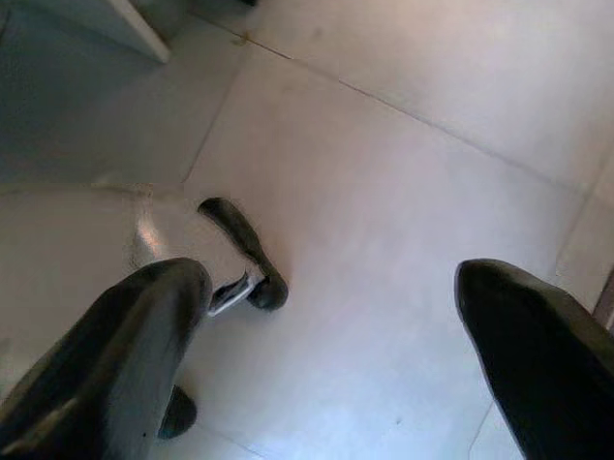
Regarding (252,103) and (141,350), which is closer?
(141,350)

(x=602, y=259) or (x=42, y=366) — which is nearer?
(x=42, y=366)

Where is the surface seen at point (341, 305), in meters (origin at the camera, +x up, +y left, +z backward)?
(-0.121, -0.055, -0.627)

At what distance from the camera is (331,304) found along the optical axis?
62.8 cm

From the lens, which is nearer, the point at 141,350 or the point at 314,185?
the point at 141,350

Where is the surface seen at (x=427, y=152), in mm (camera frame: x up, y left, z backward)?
(121, -189, -610)

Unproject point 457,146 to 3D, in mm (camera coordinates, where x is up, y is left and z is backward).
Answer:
(130, -235, -608)

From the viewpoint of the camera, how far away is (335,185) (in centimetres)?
61.5

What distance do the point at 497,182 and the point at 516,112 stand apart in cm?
11.2

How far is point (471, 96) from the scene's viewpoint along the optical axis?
0.603 metres

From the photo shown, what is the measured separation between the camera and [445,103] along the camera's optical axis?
0.605m

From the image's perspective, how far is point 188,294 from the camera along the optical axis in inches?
3.52

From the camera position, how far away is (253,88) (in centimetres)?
61.1

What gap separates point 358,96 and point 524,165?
280 millimetres

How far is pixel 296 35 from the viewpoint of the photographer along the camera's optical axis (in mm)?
604

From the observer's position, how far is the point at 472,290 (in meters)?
0.095

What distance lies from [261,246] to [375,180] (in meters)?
0.207

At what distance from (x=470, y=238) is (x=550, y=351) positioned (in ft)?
1.933

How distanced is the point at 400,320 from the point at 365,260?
112 mm

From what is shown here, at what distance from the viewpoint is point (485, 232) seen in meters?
0.615

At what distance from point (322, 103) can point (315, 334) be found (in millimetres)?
368
